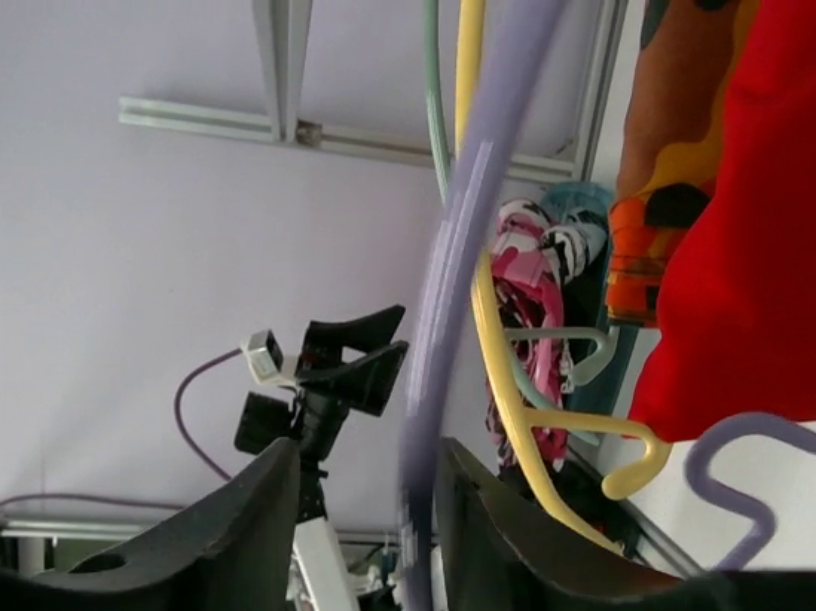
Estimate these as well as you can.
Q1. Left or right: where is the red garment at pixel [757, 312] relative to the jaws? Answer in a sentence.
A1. In the photo, the red garment at pixel [757, 312] is found to the right of the gripper.

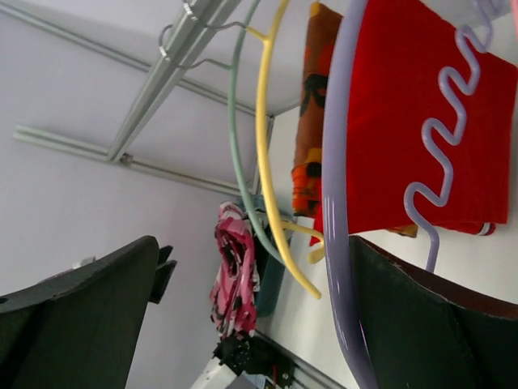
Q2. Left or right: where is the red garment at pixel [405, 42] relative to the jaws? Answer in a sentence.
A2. In the photo, the red garment at pixel [405, 42] is found to the right of the gripper.

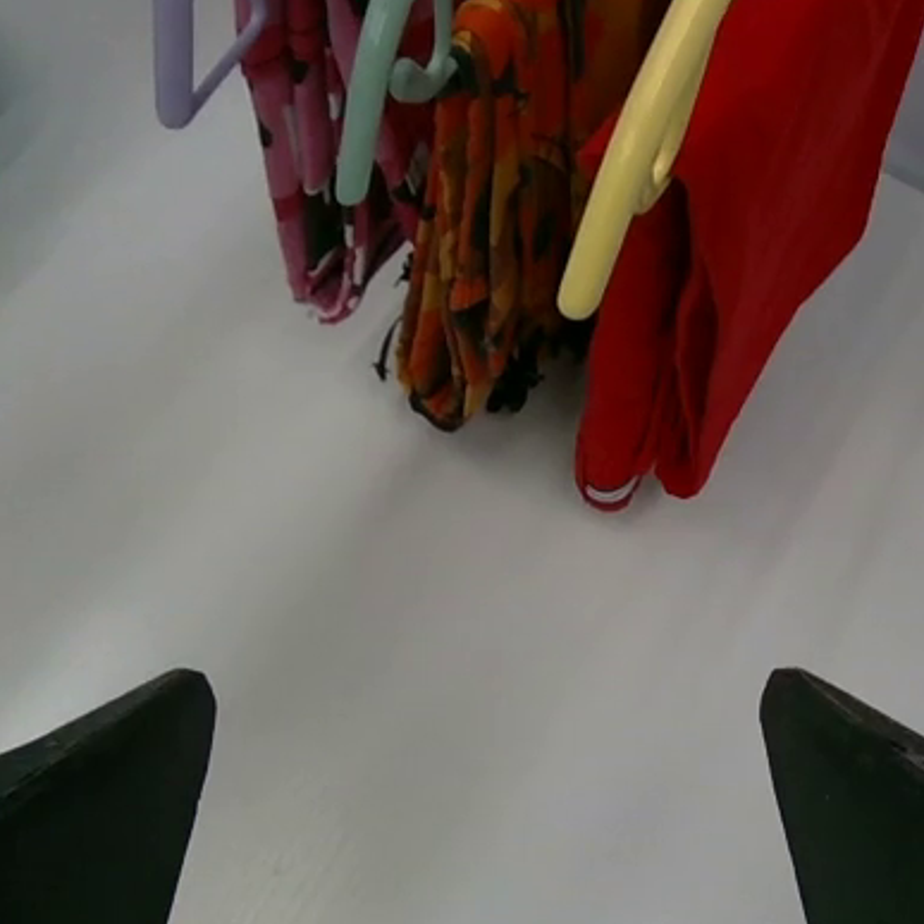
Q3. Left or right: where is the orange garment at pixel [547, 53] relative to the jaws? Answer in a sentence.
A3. In the photo, the orange garment at pixel [547, 53] is found to the right of the gripper.

